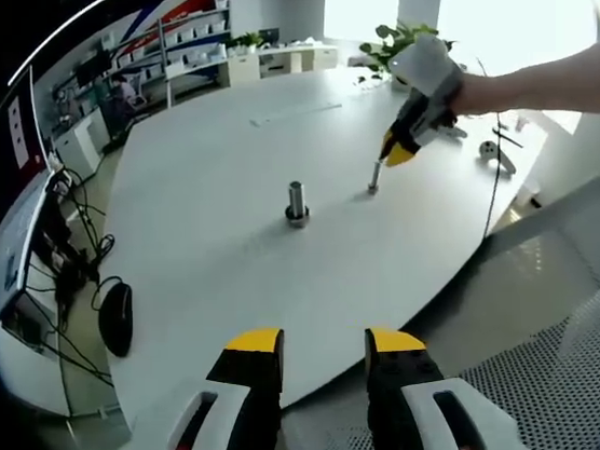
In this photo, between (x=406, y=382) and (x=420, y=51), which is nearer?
(x=406, y=382)

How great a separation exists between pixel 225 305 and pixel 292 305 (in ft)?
0.28

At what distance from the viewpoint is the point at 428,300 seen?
24.7cm

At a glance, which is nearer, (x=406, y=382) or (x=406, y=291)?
(x=406, y=382)

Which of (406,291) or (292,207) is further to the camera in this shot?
(292,207)

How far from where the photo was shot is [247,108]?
0.70 meters

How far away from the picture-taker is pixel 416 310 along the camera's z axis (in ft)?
0.79

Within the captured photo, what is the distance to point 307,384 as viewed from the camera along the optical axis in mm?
199

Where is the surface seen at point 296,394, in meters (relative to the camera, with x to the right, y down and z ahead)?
(-0.008, 0.177, 0.192)

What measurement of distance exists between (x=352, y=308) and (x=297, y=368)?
0.316 ft

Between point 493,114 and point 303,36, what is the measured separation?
440.2 cm

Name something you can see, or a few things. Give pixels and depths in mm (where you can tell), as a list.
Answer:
- mesh chair [564,332]
- counter [208,181]: 430 mm

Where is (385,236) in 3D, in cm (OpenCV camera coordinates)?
(12.5, 1.7, 31.8)

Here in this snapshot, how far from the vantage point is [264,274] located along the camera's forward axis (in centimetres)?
29.1

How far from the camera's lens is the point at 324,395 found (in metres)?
0.19

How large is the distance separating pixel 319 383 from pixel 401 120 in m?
0.36

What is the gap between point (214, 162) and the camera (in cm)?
47.7

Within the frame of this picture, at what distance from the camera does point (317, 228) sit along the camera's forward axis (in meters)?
0.34
